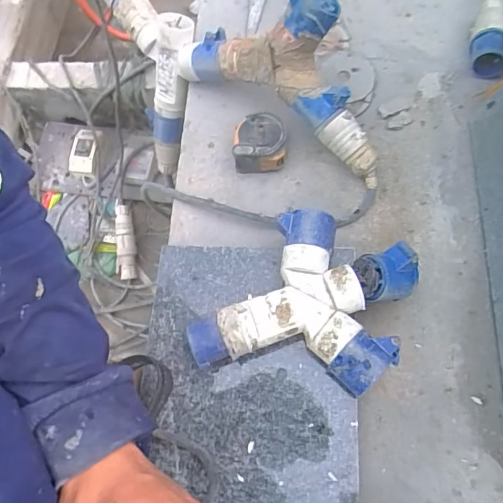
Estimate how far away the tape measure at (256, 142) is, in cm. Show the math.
Edge pixels: (259, 112), (259, 173)
Real size ≈ 7.8 cm
Apparent size = 173 - 112 = 61 px
Focal length ≈ 450 px
Distance from the camera = focal length × real size / apparent size = 450 × 7.8 / 61 = 57.5 cm
